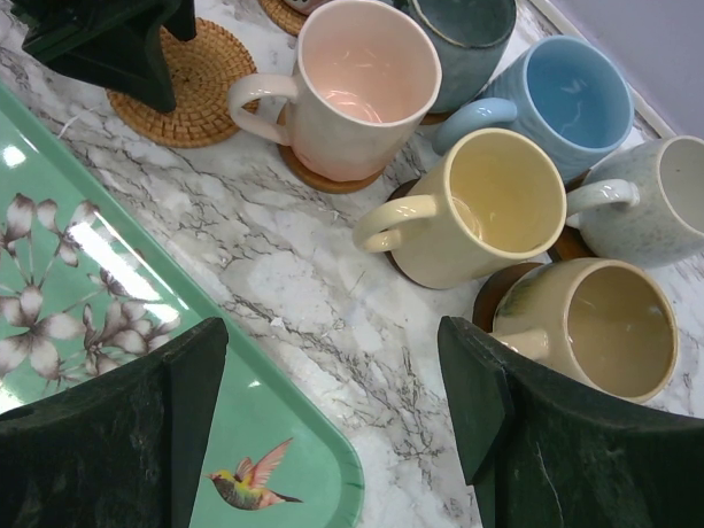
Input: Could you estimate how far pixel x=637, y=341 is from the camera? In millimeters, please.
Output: ~295 millimeters
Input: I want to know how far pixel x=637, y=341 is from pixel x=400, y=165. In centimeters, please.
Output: ~21.1 centimeters
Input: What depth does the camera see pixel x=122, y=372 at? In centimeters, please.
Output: ~9.7 centimeters
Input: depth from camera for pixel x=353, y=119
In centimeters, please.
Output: ~25.2 centimeters
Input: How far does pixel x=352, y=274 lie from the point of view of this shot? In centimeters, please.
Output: ~33.2 centimeters
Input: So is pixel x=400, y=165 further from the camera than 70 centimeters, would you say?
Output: no
